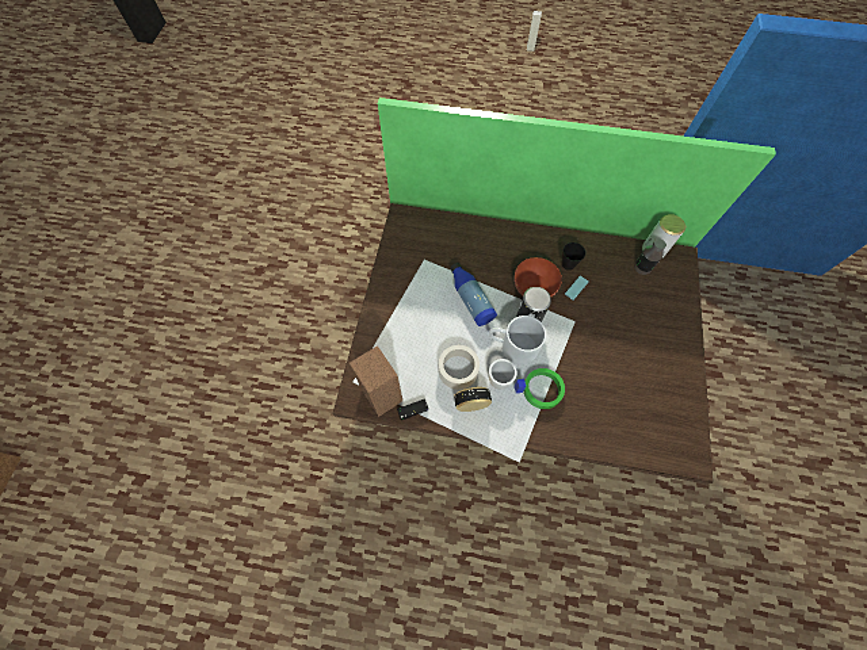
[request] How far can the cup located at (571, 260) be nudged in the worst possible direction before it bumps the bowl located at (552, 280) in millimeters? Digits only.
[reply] 34
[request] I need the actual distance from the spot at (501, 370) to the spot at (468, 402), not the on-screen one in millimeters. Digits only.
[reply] 149
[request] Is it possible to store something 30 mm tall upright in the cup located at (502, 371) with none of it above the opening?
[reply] yes
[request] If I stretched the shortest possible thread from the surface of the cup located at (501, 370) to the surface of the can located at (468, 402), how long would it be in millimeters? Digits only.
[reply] 19
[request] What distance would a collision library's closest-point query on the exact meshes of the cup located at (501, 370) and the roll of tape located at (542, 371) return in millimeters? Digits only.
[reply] 30
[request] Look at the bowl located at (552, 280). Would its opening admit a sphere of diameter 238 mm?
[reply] no
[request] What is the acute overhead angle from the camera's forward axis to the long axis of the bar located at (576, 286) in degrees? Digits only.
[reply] 41
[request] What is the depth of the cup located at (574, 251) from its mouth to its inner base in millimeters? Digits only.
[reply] 57
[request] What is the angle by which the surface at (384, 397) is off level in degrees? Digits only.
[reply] 90
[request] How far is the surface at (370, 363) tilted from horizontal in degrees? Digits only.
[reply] 0
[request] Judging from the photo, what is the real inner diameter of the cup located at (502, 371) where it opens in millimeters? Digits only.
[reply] 56
